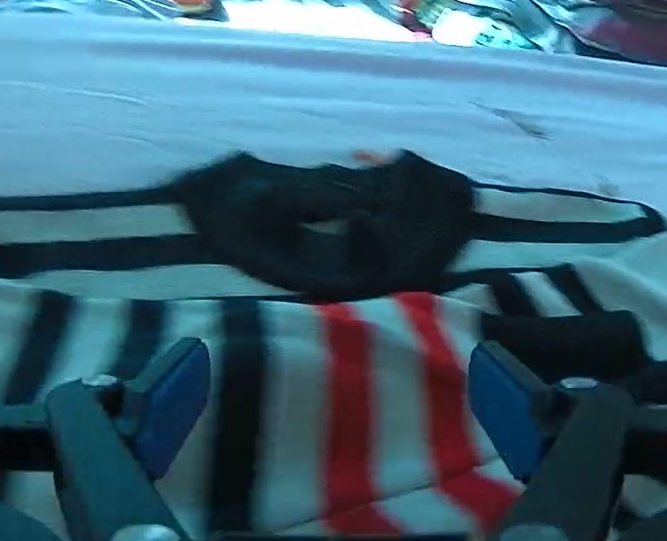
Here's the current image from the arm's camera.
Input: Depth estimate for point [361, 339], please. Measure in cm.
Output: 24.6
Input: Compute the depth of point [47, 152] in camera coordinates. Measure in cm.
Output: 33.4
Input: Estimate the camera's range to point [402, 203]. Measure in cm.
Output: 34.3
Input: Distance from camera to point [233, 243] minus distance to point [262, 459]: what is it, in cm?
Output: 8.9
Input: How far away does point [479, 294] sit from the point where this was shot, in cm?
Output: 29.1
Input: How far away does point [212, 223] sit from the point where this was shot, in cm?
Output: 30.7
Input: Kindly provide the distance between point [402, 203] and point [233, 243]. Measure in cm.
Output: 9.5
